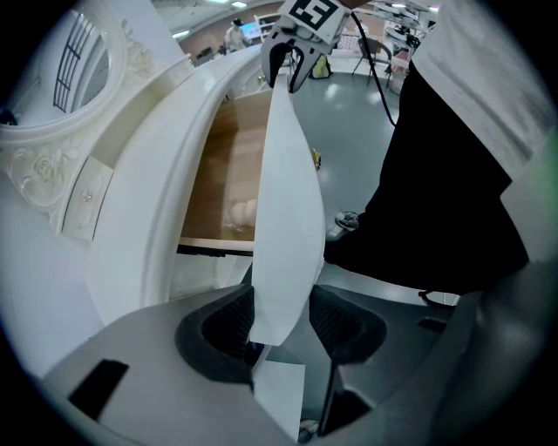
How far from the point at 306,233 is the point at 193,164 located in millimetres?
127

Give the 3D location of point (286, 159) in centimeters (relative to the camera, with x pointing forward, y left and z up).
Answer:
(10.2, -0.4, 4.9)

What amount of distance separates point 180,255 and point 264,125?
1.065 ft

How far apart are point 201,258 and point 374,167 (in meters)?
1.208

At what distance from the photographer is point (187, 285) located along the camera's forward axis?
159 millimetres

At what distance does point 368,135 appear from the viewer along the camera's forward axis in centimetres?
96.6

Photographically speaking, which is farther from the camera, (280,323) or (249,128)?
(249,128)

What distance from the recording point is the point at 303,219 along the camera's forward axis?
0.093 meters

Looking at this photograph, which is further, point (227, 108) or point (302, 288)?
point (227, 108)

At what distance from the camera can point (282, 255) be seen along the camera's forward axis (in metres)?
0.090

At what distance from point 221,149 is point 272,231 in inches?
11.63

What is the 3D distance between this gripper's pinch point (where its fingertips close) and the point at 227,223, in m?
0.158

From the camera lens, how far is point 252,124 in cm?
27.7

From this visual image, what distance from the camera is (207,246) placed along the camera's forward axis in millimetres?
134

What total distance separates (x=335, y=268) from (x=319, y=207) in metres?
0.828

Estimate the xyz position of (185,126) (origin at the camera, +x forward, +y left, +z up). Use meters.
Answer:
(0.112, 0.110, 0.107)

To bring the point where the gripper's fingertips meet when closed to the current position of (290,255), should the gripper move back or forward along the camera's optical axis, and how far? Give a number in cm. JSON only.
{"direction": "back", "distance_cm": 2.1}

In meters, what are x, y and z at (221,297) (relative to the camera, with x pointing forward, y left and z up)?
(0.062, 0.032, -0.042)

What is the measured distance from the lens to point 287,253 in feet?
0.295

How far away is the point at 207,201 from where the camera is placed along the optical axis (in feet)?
0.798

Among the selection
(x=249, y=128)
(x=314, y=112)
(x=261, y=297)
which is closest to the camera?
(x=261, y=297)

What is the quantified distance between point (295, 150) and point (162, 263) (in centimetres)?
14.6

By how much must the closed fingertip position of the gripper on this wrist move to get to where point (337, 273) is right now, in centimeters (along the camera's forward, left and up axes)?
(66.5, -35.7, -29.0)

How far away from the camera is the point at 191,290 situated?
16.4 cm

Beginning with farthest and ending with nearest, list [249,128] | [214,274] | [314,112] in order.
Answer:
[314,112] → [249,128] → [214,274]

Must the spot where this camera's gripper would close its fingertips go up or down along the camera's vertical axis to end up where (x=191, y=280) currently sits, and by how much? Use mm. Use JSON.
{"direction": "down", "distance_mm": 41}

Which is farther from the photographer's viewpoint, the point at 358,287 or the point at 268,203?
the point at 358,287
